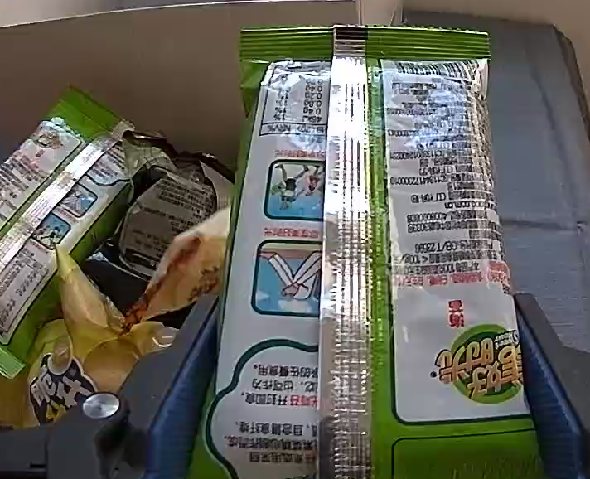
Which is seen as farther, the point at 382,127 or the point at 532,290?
the point at 532,290

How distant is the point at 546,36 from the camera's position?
39.9 centimetres

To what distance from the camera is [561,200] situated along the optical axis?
282 millimetres

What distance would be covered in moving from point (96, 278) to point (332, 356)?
16.8cm

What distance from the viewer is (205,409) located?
92mm

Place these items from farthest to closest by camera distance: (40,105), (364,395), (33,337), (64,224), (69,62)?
1. (40,105)
2. (69,62)
3. (64,224)
4. (33,337)
5. (364,395)

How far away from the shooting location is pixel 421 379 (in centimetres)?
8.9

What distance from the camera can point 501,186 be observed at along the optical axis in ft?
0.966

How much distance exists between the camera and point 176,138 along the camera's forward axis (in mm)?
316

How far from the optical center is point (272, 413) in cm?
8.9

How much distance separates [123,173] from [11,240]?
0.227 ft

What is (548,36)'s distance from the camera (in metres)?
0.401

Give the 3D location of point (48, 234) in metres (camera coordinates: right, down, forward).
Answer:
(-0.114, 0.001, 0.215)

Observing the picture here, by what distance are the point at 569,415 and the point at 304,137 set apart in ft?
0.278

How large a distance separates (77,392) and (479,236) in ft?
0.499

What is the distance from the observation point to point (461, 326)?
93 millimetres

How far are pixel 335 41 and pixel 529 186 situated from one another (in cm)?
20.7

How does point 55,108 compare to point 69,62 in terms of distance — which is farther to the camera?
point 69,62

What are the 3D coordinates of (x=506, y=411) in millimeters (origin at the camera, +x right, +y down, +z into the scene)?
(37, 32, 84)

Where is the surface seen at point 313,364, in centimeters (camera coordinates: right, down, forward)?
(0.3, 2.3, 9.3)

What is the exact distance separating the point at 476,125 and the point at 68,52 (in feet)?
0.835

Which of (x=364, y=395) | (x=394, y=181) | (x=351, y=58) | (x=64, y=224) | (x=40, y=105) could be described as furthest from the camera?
(x=40, y=105)

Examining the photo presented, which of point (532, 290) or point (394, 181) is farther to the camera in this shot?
point (532, 290)
